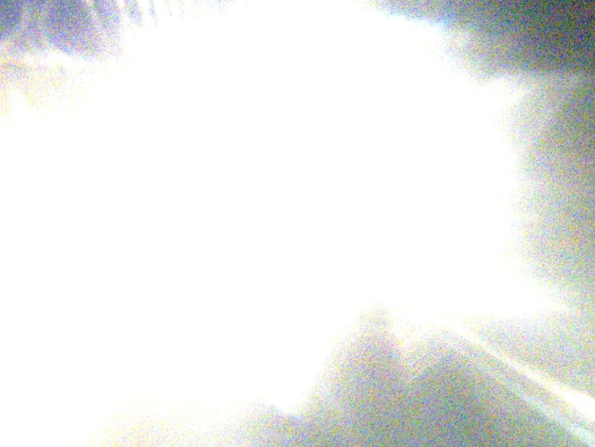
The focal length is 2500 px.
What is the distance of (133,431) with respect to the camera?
17450 millimetres

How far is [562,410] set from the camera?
1951 centimetres

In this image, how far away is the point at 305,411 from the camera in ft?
60.6

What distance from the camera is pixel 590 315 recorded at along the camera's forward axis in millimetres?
32130

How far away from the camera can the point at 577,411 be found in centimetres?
1900

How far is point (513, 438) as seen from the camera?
17.1 meters

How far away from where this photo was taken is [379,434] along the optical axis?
16.7 m
